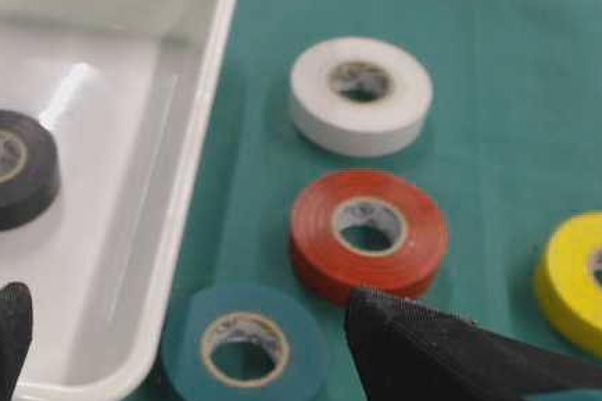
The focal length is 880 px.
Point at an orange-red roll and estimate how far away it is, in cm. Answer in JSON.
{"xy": [380, 200], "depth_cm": 42.5}
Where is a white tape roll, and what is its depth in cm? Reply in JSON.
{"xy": [362, 95], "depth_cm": 49.1}
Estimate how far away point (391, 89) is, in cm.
47.2
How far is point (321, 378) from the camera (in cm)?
36.3
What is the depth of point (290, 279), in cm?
41.7
